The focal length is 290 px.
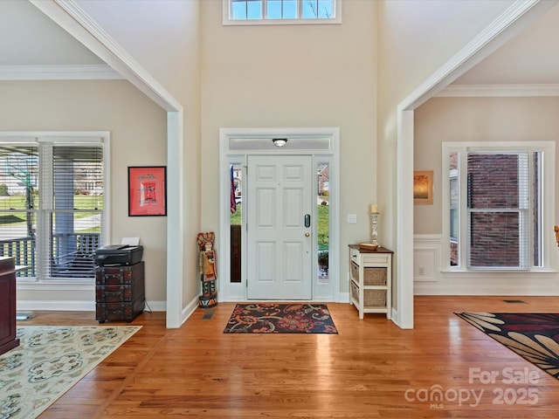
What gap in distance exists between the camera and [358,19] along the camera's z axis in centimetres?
413

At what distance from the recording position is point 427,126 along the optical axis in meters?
4.47

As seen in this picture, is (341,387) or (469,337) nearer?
(341,387)

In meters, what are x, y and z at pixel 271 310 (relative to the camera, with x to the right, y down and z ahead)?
(-0.11, 1.35, 3.85)

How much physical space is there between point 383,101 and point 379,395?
3401 millimetres

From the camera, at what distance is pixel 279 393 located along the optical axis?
214cm

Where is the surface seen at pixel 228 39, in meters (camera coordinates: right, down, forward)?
(-0.74, -2.46, 4.18)

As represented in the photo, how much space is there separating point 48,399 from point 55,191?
277 cm

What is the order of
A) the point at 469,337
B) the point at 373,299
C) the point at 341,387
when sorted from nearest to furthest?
the point at 341,387, the point at 469,337, the point at 373,299

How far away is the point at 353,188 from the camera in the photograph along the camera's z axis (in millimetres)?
4168

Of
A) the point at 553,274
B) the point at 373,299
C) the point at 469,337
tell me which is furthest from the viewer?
the point at 553,274

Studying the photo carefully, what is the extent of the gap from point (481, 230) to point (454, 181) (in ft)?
2.92

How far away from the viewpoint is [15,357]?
8.63ft

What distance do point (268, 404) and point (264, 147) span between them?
315cm

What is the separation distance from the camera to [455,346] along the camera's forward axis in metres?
2.85

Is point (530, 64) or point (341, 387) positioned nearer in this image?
point (341, 387)

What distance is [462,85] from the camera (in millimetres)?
4375

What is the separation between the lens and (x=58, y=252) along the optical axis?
12.8 ft

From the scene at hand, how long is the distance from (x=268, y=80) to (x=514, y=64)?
127 inches

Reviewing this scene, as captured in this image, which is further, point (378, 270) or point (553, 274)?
point (553, 274)

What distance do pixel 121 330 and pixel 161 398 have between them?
146cm

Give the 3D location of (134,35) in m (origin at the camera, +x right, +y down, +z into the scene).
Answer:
(-1.18, -1.41, 2.33)

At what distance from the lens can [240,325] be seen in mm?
3367
